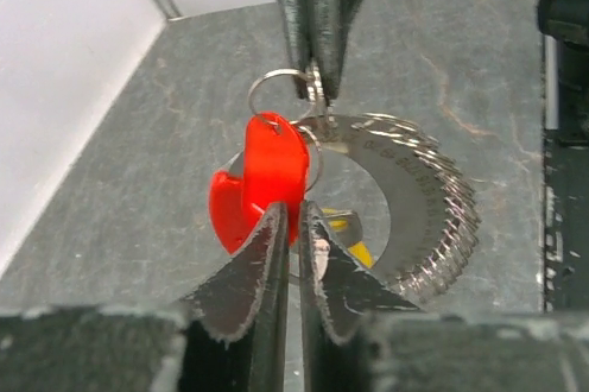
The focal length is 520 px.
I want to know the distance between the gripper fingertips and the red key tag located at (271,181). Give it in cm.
1.1 centimetres
